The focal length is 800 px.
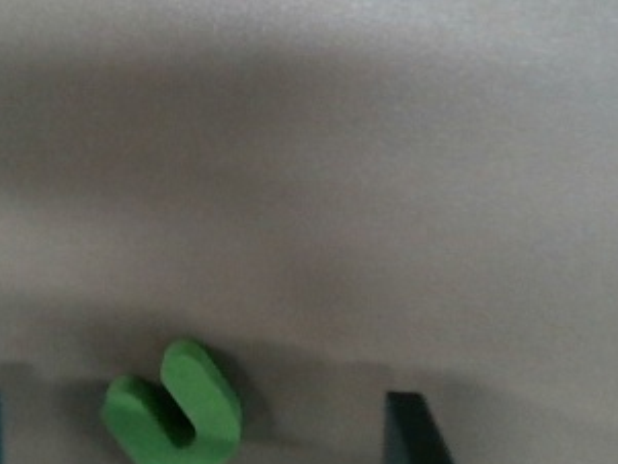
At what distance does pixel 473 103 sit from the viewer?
15.6 centimetres

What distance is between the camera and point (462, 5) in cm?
15.1

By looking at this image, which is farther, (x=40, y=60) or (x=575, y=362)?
(x=575, y=362)

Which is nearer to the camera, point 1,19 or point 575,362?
point 1,19

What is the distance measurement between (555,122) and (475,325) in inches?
1.73

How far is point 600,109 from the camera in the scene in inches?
6.21

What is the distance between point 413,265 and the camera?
16.4cm

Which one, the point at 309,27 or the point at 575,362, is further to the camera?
the point at 575,362

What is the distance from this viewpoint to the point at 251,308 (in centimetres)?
16.4

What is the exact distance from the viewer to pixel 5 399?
0.544ft

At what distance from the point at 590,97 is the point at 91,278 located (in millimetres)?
105

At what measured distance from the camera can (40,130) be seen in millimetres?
152

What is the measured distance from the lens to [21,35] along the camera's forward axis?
0.482 ft

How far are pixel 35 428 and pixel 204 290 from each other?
46 mm

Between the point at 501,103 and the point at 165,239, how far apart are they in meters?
0.07

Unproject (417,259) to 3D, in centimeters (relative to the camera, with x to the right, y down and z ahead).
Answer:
(2.2, 0.5, 16.3)

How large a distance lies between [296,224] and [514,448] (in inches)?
2.60

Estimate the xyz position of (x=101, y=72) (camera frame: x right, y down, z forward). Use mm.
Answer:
(-40, -31, 150)

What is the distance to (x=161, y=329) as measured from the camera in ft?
0.54

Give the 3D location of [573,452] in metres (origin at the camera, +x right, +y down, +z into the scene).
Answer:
(0.055, 0.045, 0.176)

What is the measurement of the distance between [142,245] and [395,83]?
0.06 metres
